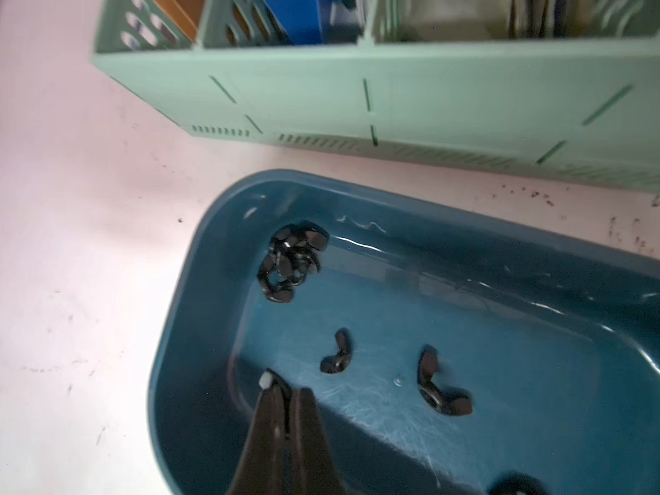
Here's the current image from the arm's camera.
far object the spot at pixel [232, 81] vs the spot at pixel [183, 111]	The spot at pixel [183, 111]
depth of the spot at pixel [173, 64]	0.136m
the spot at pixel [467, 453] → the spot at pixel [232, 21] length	0.252m
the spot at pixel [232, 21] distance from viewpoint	0.142m
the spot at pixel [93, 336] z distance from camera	0.234m
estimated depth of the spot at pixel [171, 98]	0.174m
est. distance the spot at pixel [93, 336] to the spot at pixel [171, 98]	0.217m
